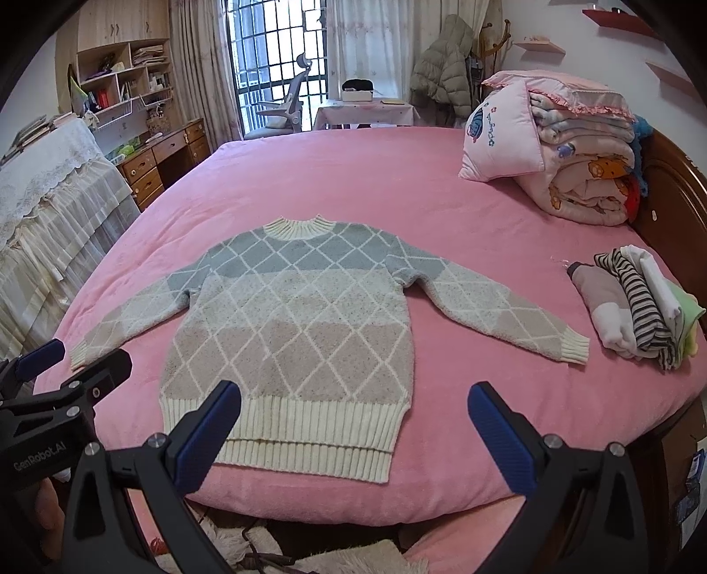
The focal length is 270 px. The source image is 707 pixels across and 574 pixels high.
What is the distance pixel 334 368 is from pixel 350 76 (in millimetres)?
2445

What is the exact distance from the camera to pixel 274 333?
1.380ft

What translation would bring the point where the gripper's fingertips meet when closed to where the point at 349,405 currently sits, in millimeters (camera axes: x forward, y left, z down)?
(210, 8, 97)

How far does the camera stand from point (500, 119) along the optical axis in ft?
2.082

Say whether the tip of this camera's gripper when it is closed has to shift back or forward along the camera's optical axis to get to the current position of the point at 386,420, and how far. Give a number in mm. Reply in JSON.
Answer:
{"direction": "forward", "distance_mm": 191}

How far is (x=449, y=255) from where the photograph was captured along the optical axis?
56.5 cm

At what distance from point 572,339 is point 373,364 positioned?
37.8 cm

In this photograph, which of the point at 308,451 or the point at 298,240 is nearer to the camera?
the point at 308,451

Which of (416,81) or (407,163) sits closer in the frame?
(407,163)

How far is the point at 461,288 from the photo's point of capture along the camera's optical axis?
48.8 cm

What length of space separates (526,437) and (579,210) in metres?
1.063

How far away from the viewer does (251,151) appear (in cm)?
115.9

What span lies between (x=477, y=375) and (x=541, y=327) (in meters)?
0.172

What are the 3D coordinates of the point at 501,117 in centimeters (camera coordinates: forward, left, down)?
(62.9, -48.0, -61.4)

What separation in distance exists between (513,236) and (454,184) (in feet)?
1.026

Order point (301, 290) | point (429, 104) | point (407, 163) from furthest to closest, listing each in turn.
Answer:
point (429, 104) > point (407, 163) > point (301, 290)

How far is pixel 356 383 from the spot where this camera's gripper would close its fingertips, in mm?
245

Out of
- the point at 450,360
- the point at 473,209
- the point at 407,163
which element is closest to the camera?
the point at 450,360

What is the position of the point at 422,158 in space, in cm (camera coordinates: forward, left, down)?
(98.5, -28.0, -61.0)

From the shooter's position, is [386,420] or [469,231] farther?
[469,231]

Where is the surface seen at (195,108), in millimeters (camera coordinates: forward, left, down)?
(1681, 1471, -1820)

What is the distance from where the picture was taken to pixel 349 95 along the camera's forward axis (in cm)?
159.3

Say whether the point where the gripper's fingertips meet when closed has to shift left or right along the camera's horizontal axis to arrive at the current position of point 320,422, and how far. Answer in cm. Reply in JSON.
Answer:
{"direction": "left", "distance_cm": 4.5}

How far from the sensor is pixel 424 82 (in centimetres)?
150.8

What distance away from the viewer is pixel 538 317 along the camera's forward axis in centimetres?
42.6

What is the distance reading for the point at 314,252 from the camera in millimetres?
570

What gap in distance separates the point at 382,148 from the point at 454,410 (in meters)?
1.121
